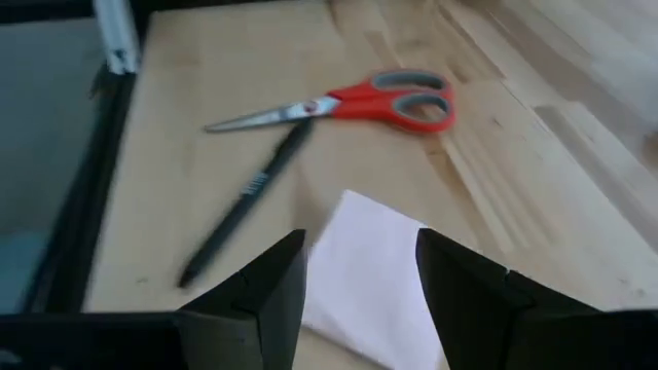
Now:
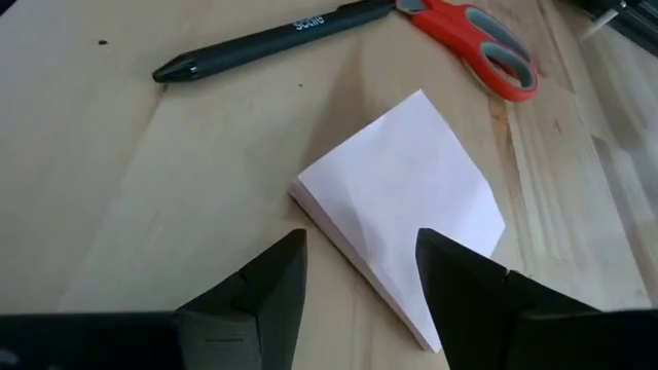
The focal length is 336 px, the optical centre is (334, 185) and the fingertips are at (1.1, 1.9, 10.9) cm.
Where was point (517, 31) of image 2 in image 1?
[428, 56]
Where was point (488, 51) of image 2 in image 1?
[401, 105]
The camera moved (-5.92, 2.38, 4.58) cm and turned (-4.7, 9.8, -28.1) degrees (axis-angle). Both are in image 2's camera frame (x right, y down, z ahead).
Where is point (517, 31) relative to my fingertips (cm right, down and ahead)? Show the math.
Match in image 1: (428, 56)
Lens distortion: small
Corrected for the turn = (428, 56) rotated by (4.7, -9.8, 28.1) degrees = (427, 77)
Disparity in x = 427 - 517 = -90 px
Pixels from centre = 427 - 334 = 93 px
Depth = (focal length × move right - pixels from centre × move ahead) / disparity = (336 × (-5.92) - 93 × 4.58) / (-90) = (-1989.12 - 425.94) / (-90) = -2415.06 / (-90) = 26.8 cm
Right of the camera ≈ 14.8 cm
Down from the camera ≈ -12.5 cm
Offset = (right, down, depth) - fingertips = (14.8, -12.5, 26.8) - (1.1, 1.9, 10.9) = (13.7, -14.4, 15.9) cm
Is that point where the fingertips would close? no
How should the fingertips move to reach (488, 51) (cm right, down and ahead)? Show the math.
Match in image 1: (401, 105)
Lens distortion: small
Corrected for the turn = (401, 105) rotated by (4.7, -9.8, 28.1) degrees = (381, 106)
Disparity in x = 381 - 488 = -107 px
Pixels from centre = 381 - 334 = 47 px
Depth = (focal length × move right - pixels from centre × move ahead) / disparity = (336 × (-5.92) - 47 × 4.58) / (-107) = (-1989.12 - 215.26) / (-107) = -2204.38 / (-107) = 20.6 cm
Right of the camera ≈ 9.6 cm
Down from the camera ≈ -8.3 cm
Offset = (right, down, depth) - fingertips = (9.6, -8.3, 20.6) - (1.1, 1.9, 10.9) = (8.5, -10.2, 9.7) cm
Is that point where the fingertips would close? no
